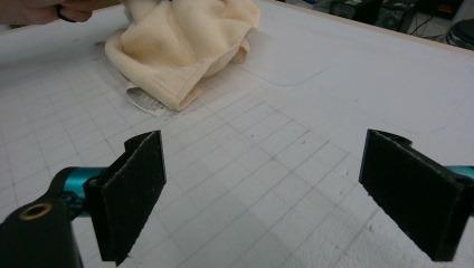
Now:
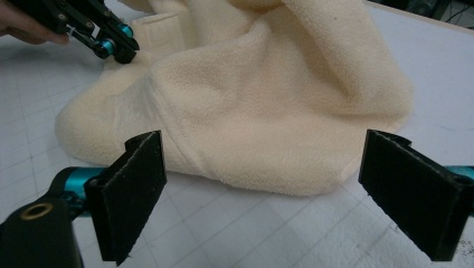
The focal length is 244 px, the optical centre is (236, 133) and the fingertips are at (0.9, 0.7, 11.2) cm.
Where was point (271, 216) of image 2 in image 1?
[254, 225]
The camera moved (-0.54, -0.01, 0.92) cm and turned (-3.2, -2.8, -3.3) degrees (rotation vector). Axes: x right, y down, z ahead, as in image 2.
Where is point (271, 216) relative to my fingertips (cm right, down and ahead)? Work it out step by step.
Match in image 1: (254, 225)
Lens distortion: small
With the camera's turn undone = (254, 225) rotated by (3.2, 2.8, 3.3) degrees = (261, 211)
Disparity in x = 261 - 271 = -10 px
Pixels from centre = 261 - 236 = 25 px
Depth = (focal length · move right - pixels from centre · move ahead) / disparity = (244 · (-0.54) - 25 · 0.92) / (-10) = (-131.76 - 23) / (-10) = -154.76 / (-10) = 15.5 cm
Right of the camera = (x - centre x) · depth / focal length = (271 - 236) · 15.5 / 244 = 2.2 cm
Down from the camera = (y - centre y) · depth / focal length = (216 - 133) · 15.5 / 244 = 5.3 cm
Offset = (right, down, depth) - fingertips = (2.2, 5.3, 15.5) - (0.9, 0.7, 11.2) = (1.3, 4.6, 4.3) cm
Between the fingers? no
